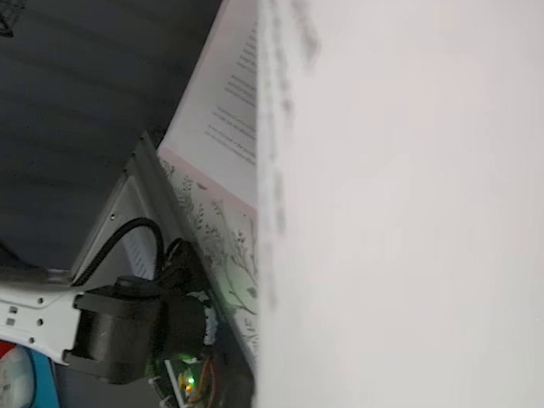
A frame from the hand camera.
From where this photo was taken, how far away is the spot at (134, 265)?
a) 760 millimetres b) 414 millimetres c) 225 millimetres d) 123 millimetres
a
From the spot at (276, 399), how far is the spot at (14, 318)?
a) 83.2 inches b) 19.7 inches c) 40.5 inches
b
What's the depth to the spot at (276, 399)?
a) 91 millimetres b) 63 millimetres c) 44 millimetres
a
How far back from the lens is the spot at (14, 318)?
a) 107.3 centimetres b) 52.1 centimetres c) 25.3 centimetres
b
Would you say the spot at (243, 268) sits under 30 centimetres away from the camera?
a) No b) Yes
a
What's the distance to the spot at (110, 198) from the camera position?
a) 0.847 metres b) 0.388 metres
a
